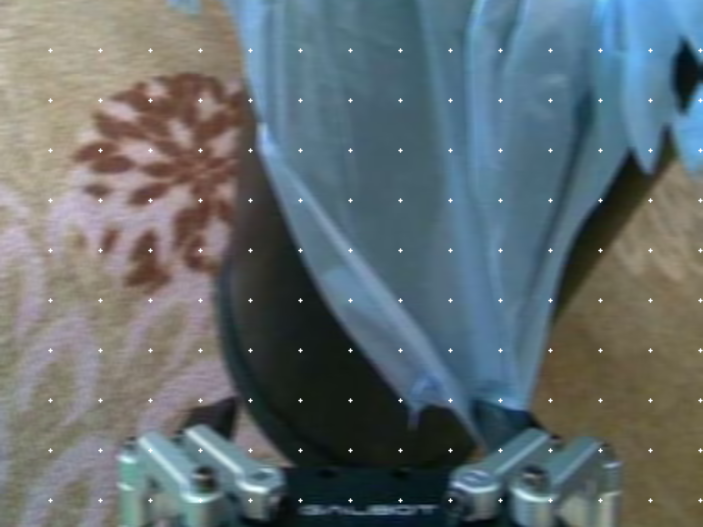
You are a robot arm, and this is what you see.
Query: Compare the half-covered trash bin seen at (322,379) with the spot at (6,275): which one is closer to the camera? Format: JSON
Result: {"result": "half-covered trash bin seen at (322,379)"}
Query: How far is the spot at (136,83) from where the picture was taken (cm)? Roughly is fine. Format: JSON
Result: {"result_cm": 46}
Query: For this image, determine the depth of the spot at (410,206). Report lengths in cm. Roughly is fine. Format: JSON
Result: {"result_cm": 18}
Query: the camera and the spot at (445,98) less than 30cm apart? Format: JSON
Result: {"result": true}
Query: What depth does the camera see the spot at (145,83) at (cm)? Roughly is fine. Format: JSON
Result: {"result_cm": 46}
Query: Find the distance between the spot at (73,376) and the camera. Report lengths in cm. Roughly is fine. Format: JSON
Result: {"result_cm": 31}
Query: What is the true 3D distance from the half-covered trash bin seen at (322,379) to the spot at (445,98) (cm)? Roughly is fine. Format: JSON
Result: {"result_cm": 15}
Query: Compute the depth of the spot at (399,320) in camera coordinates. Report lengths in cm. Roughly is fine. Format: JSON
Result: {"result_cm": 19}
